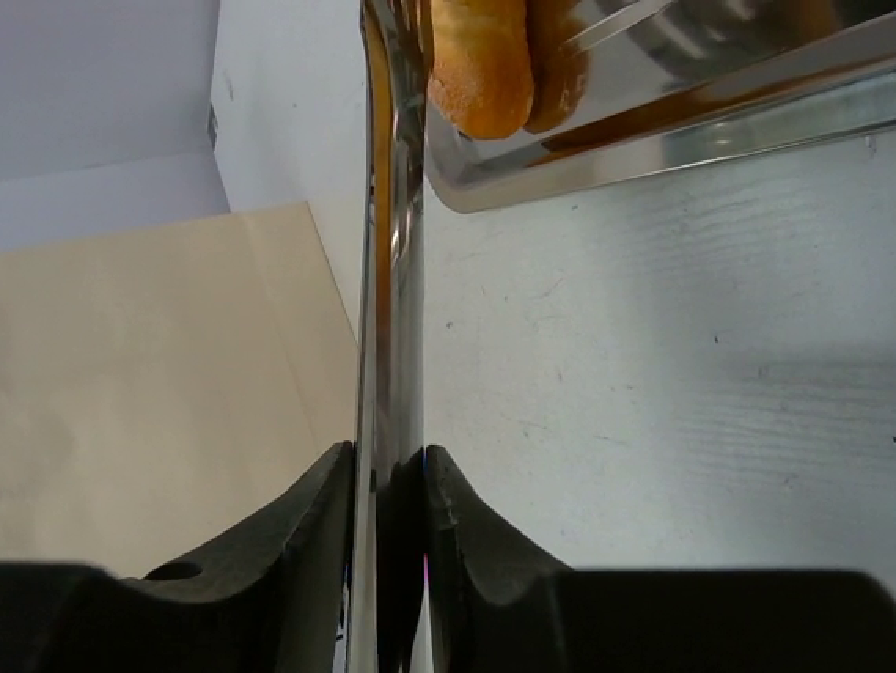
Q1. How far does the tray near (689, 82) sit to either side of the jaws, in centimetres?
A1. That's 7.5 centimetres right.

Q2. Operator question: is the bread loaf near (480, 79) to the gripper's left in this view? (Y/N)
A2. N.

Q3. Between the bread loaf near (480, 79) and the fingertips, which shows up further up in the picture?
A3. The bread loaf near (480, 79) is further up in the picture.

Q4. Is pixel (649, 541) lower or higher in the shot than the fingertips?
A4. Pixel (649, 541) is lower in the shot.

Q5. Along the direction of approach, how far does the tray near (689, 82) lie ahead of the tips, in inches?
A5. 3.0 inches.

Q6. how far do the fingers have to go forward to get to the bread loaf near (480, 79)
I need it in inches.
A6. Close to 4.9 inches.

